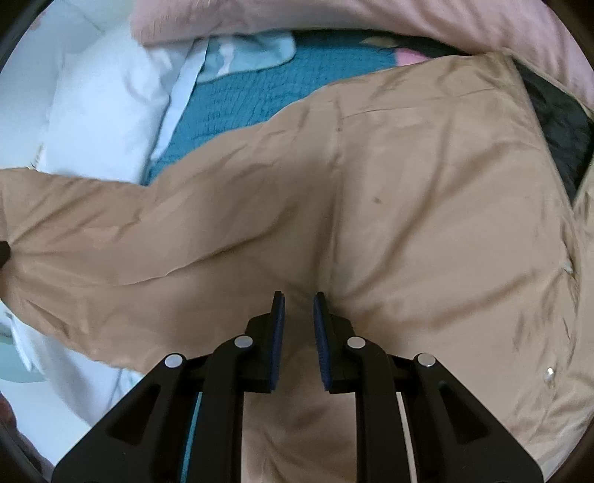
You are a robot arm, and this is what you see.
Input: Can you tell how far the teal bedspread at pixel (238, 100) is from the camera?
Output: ~192 mm
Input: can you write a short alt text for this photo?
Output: a black two-jawed gripper hovers over a tan garment spread out on top of other fabrics.
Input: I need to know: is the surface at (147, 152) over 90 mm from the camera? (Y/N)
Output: Y
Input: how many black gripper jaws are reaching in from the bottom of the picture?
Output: there are two black gripper jaws.
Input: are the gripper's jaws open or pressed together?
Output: the jaws are open, with a gap between them.
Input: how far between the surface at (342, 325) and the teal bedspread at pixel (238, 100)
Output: ~219 mm
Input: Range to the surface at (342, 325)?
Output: ~93 mm
